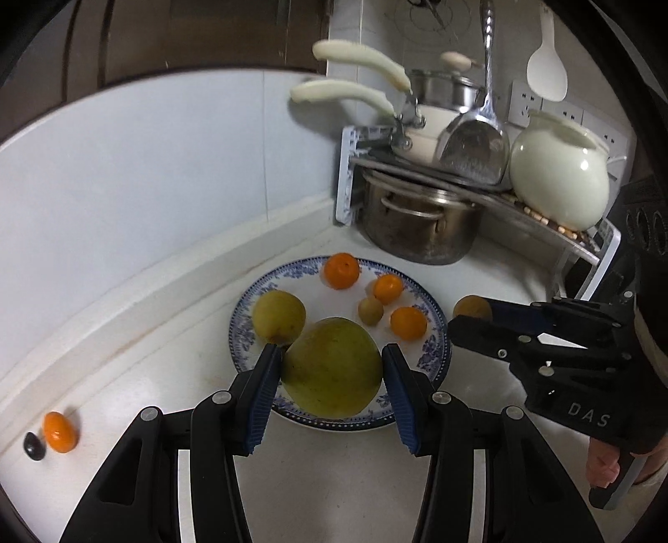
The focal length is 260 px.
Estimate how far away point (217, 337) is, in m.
0.230
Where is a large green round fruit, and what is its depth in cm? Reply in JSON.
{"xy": [332, 366], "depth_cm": 9.0}
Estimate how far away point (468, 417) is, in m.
0.060
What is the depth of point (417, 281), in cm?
31.5
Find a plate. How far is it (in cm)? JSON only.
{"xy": [300, 277], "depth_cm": 29.4}
